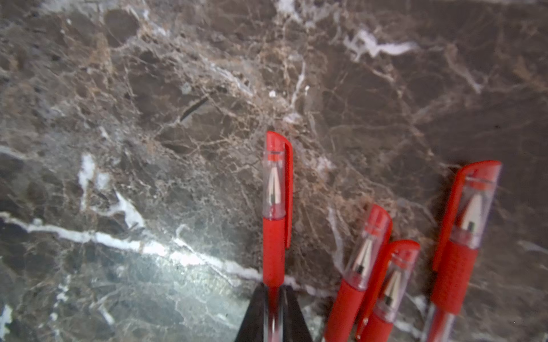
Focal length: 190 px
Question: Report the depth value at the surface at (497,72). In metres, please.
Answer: 0.09 m

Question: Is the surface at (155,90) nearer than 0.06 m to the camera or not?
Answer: nope

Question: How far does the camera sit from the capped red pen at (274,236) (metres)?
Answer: 0.09 m

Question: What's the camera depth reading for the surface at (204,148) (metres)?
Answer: 0.09 m

